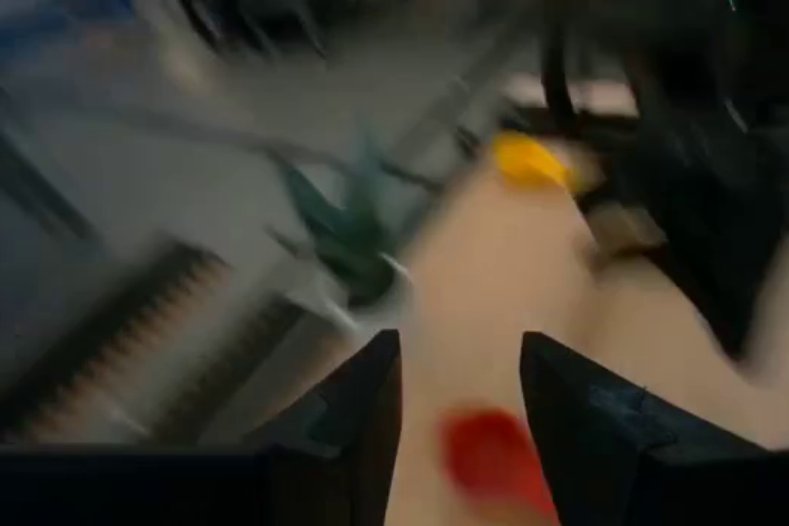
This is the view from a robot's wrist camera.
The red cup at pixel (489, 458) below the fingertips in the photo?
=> yes
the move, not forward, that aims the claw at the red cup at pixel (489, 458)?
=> 47 millimeters to the right and 250 millimeters down
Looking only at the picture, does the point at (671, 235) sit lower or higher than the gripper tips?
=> higher
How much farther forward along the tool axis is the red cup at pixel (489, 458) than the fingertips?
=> roughly 257 millimeters
